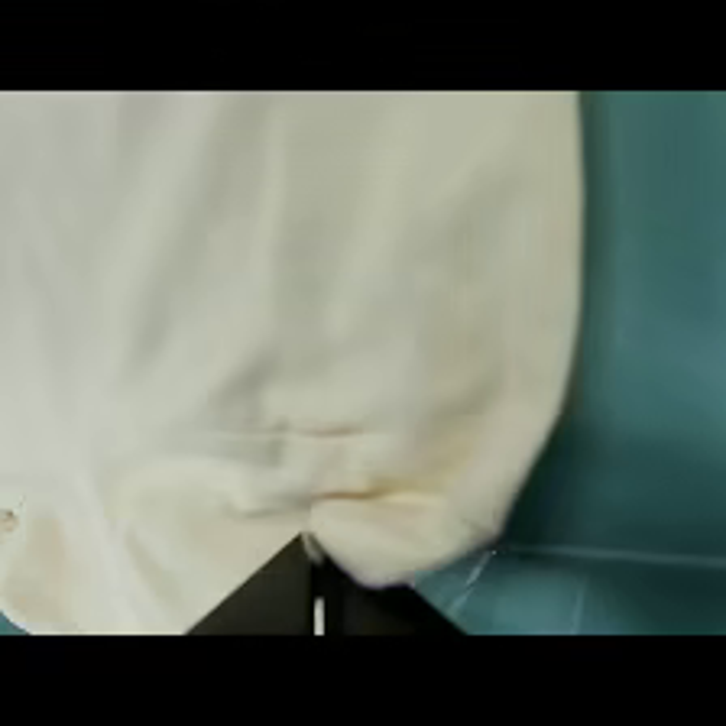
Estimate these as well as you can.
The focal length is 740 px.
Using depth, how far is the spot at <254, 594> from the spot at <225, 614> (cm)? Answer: Just about 1.1 cm.
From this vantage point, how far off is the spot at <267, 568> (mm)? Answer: I'd estimate 162 mm.
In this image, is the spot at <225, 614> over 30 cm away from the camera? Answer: no
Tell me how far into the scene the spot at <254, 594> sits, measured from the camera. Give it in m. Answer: Depth: 0.148 m.
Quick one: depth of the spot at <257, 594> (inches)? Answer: It's about 5.8 in away.
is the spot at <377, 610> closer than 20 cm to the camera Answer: yes
